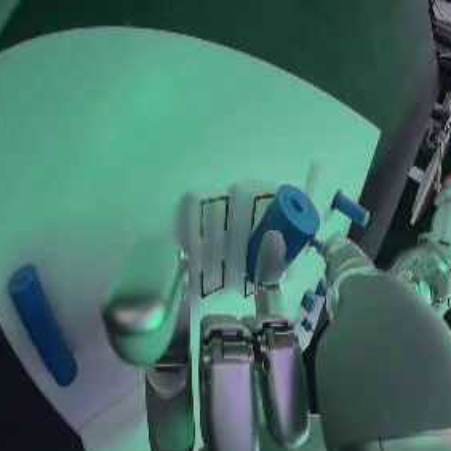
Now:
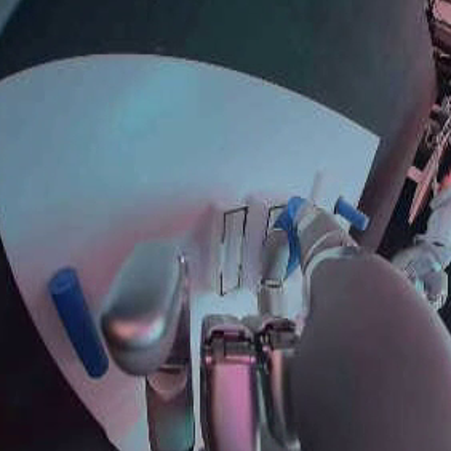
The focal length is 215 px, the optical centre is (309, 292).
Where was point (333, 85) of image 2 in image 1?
[330, 70]
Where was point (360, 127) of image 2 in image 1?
[360, 116]
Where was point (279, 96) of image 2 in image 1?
[268, 77]
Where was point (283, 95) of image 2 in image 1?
[273, 75]
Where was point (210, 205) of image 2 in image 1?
[187, 194]
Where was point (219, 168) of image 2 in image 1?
[200, 154]
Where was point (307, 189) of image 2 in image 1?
[301, 180]
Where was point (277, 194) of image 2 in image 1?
[265, 182]
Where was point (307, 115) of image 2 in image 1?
[301, 100]
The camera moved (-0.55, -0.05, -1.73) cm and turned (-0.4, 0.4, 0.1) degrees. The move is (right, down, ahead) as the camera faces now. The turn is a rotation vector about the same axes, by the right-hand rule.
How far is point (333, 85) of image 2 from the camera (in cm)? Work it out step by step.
Same point in image 1: (330, 70)
Lens distortion: too large to triangulate
Estimated depth ≈ 15.8 cm
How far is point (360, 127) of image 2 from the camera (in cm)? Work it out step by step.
Same point in image 1: (360, 116)
Lens distortion: too large to triangulate
Estimated depth ≈ 23.4 cm
